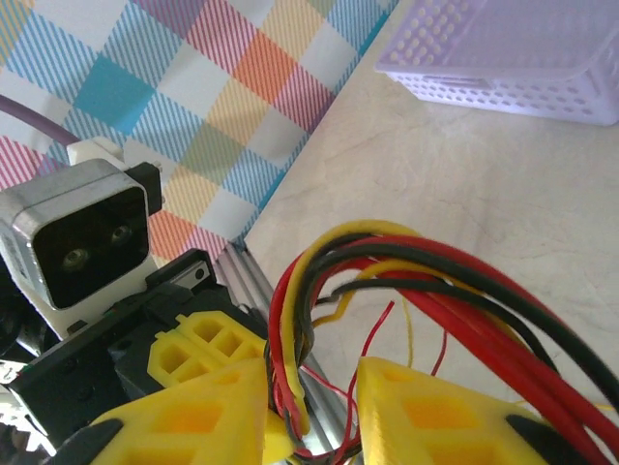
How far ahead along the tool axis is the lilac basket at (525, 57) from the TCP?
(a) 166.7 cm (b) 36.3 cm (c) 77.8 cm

(b)

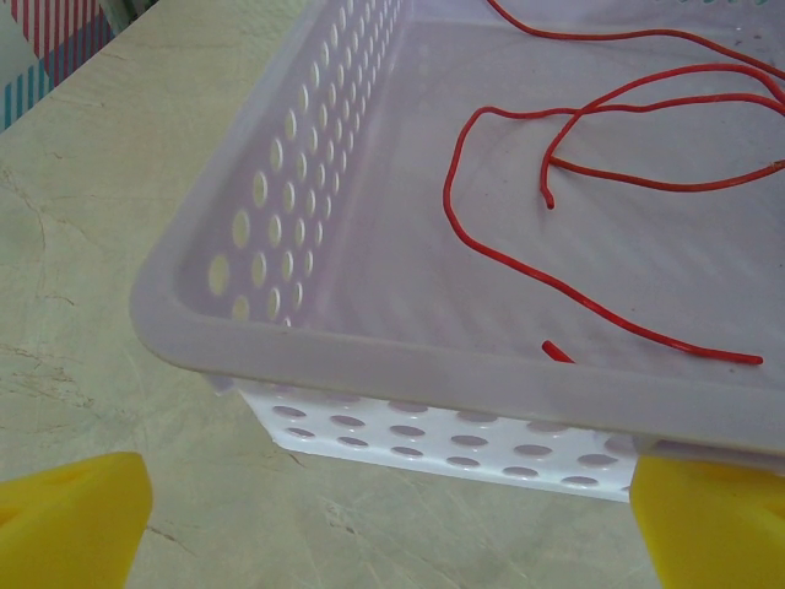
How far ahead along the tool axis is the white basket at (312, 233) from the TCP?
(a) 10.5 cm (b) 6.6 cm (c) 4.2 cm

(a)

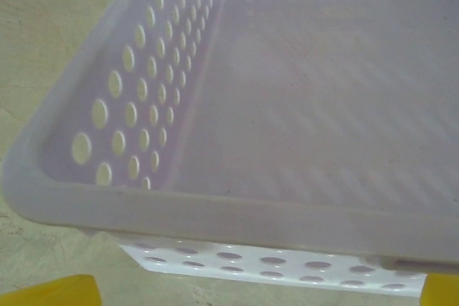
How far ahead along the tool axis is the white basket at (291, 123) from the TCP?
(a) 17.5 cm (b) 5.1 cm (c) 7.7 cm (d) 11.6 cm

(d)

